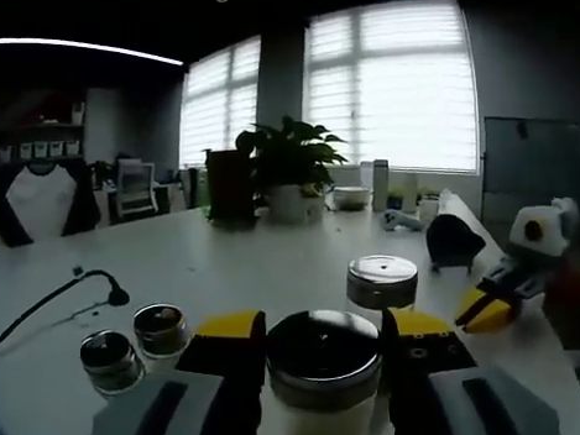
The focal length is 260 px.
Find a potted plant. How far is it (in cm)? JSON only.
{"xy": [291, 156], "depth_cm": 86.1}
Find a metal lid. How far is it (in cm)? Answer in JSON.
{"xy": [382, 281], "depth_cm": 17.0}
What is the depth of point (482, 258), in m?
0.500
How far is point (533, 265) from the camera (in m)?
0.218
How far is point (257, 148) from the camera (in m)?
0.862
